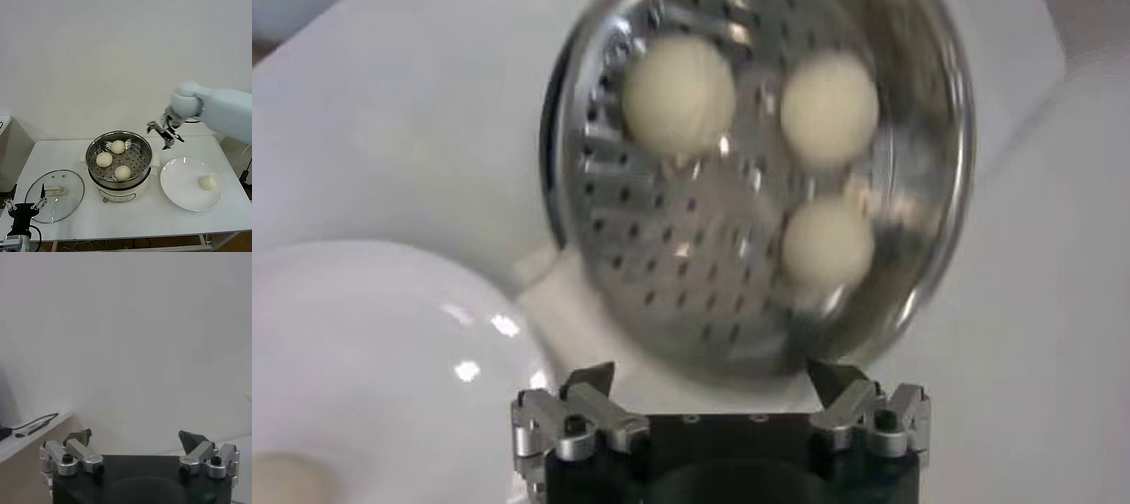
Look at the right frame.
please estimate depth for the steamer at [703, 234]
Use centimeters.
~34.6 cm
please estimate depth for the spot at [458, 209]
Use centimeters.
~41.7 cm
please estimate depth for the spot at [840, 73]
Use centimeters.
~32.9 cm
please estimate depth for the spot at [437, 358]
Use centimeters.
~41.9 cm
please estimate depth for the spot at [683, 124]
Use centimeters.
~28.0 cm
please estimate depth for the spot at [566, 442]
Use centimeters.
~14.0 cm
